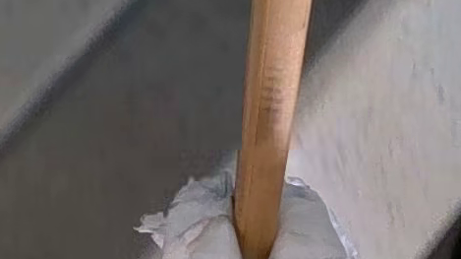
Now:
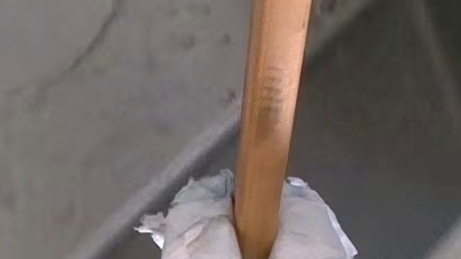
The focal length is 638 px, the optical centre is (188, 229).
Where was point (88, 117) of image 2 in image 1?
out of view
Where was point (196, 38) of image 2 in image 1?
out of view
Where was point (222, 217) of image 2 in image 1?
on the gripper
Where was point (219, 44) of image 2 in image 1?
out of view
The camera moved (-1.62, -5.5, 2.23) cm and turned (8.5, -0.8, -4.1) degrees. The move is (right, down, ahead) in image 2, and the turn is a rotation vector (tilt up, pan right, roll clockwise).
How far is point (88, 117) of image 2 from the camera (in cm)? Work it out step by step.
Match in image 1: out of view, so can't triangulate
Depth by eye ≈ 38.5 cm
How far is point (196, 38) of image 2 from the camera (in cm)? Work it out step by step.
Match in image 1: out of view, so can't triangulate
Depth by eye ≈ 41.3 cm
